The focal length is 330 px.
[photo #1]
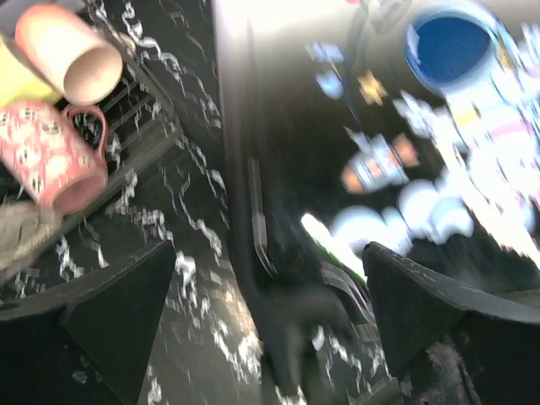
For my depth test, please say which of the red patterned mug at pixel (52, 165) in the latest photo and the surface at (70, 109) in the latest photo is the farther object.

surface at (70, 109) in the latest photo

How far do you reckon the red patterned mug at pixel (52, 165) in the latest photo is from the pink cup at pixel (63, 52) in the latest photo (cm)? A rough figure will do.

13

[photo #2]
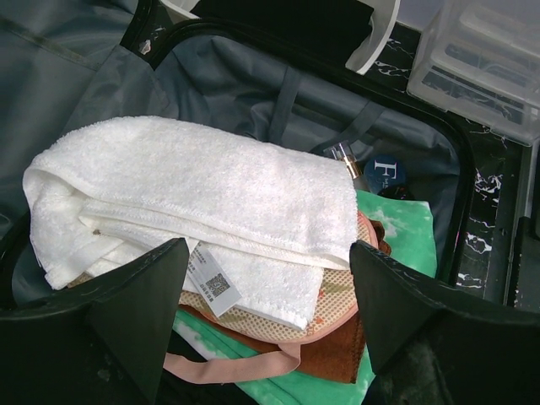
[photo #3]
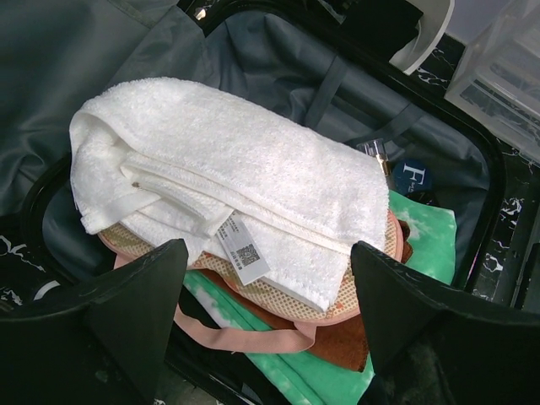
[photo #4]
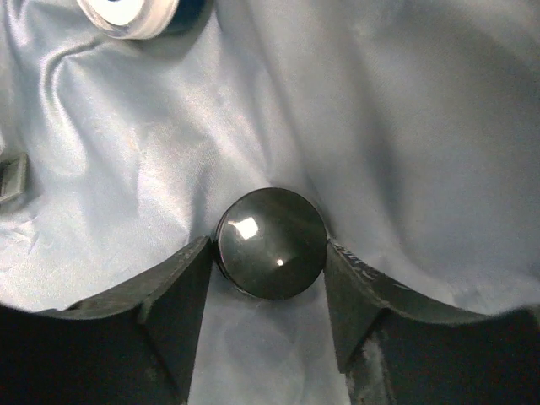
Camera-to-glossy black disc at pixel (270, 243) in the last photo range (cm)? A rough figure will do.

13

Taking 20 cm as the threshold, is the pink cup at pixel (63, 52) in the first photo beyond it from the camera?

Yes.

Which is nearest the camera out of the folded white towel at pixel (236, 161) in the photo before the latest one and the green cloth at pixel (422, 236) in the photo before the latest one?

folded white towel

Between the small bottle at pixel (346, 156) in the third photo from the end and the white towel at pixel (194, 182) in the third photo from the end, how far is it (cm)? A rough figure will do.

21

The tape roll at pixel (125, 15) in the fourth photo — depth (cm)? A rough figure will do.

13

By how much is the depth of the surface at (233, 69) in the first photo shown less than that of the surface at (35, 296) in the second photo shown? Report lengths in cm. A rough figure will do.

6

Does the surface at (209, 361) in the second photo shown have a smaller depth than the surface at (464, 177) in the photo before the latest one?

Yes.

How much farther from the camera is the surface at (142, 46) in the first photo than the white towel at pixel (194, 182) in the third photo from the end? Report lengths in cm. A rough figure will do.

18

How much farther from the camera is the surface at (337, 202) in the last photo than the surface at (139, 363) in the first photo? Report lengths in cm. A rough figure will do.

2

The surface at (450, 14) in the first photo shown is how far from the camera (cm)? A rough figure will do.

25

